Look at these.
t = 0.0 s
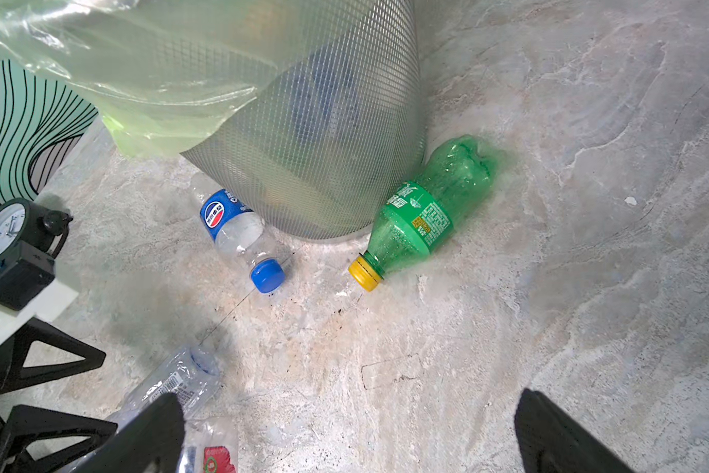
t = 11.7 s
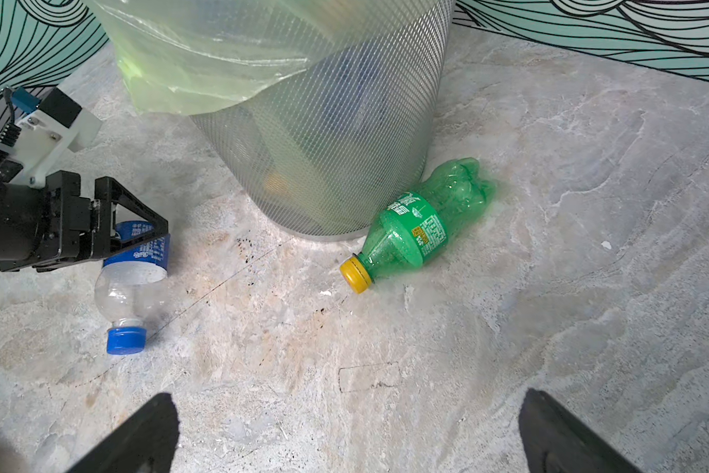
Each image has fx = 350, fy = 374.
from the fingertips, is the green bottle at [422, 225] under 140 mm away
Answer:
No.
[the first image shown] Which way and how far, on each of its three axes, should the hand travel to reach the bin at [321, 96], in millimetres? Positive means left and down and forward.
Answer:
13, -51, 162
